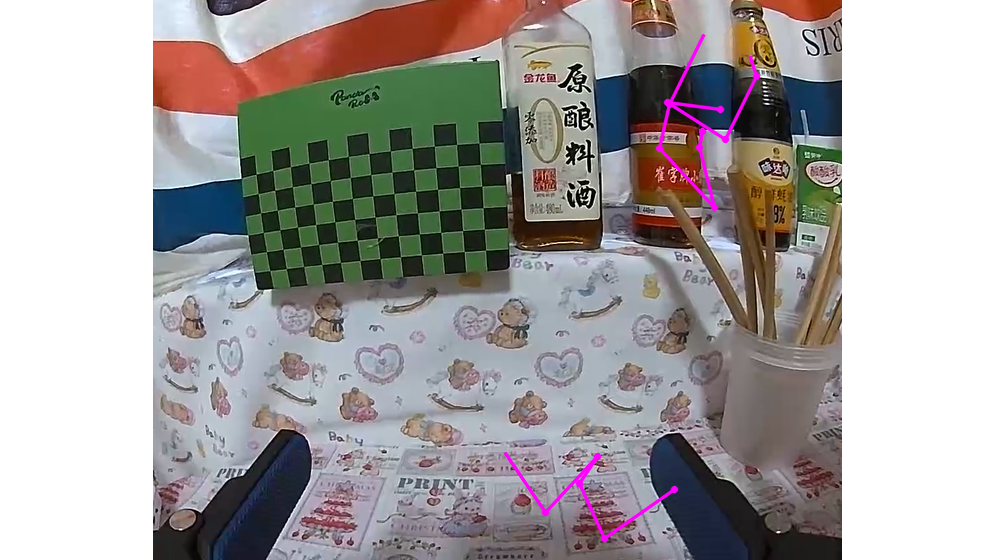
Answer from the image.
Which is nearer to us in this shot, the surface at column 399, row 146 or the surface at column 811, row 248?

The surface at column 399, row 146.

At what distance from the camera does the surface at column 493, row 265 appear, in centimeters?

24.8 centimetres.

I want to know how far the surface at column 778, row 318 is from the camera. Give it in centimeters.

29.1 centimetres.

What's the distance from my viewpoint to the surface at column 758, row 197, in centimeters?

29.6 centimetres.

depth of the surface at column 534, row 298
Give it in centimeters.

27.6 centimetres.

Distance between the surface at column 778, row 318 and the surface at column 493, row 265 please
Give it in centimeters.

25.6 centimetres.

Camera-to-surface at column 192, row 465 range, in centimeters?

28.6 centimetres.

